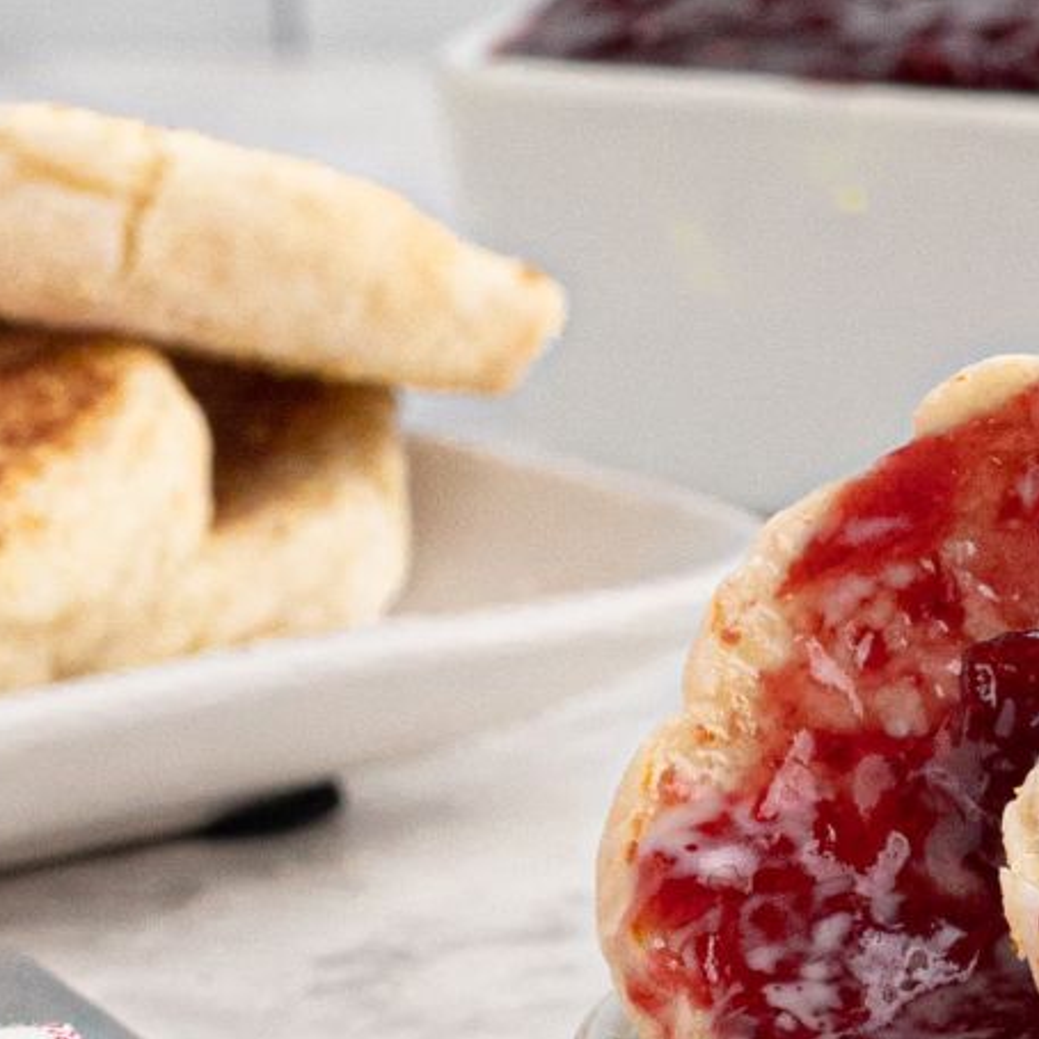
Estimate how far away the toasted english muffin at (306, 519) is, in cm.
108.4
